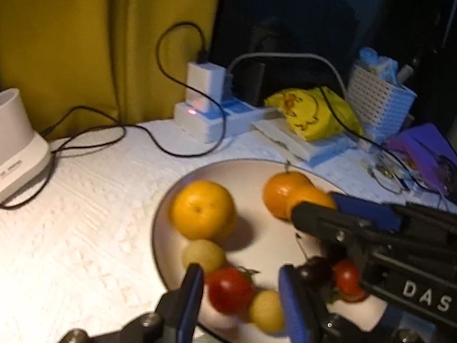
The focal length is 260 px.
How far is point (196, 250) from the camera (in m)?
0.149
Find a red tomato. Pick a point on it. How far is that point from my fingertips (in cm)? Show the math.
Where the fingertips would meet: at (238, 274), depth ≈ 13.1 cm
Red tomato: at (230, 289), depth ≈ 13.3 cm
Ahead = object depth − fingertip depth = 13.3 − 13.1 = 0.2 cm
Right of the fingertips ≈ -0.4 cm
Down from the fingertips ≈ 0.9 cm
Distance = √(ahead² + right² + down²) = √(0.2² + (-0.4)² + 0.9²) = 1.0 cm
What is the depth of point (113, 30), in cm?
20.0
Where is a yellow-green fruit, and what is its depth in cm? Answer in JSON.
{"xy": [267, 309], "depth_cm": 13.4}
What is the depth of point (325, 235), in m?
0.133
